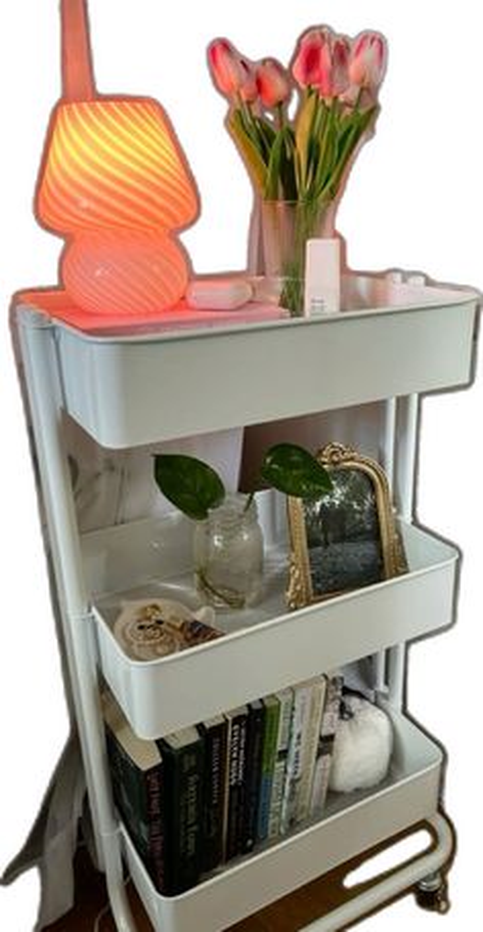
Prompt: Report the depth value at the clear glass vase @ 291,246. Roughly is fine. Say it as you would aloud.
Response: Forty-six inches.

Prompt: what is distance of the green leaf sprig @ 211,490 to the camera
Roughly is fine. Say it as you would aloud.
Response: Forty-six inches.

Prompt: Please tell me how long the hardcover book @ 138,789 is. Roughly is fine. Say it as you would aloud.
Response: Nine inches.

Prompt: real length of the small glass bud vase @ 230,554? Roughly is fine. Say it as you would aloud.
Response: Five inches.

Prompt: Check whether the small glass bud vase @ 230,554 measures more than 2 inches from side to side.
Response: Yep.

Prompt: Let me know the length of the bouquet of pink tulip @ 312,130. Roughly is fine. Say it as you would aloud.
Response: Eleven inches.

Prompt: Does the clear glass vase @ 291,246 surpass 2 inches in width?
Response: Yep.

